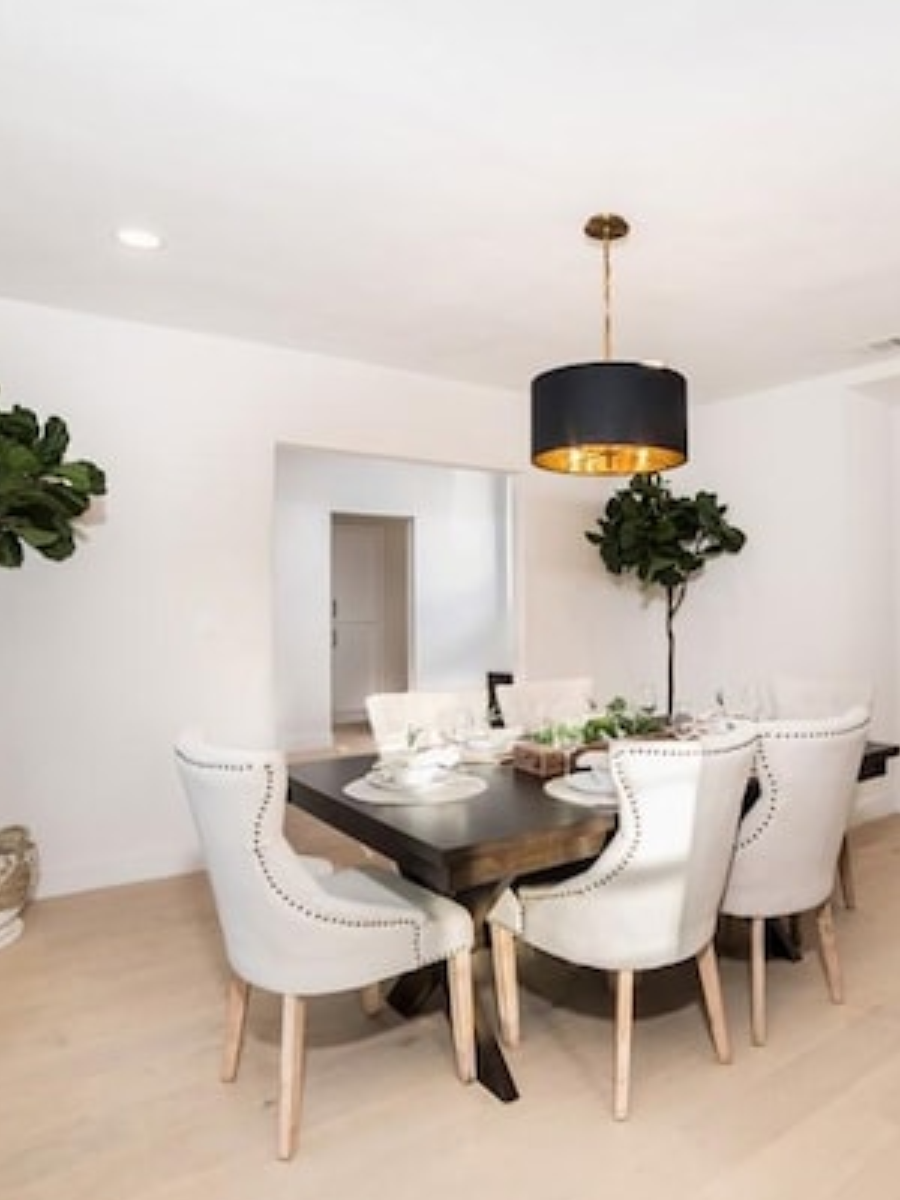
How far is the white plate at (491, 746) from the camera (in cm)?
309.2
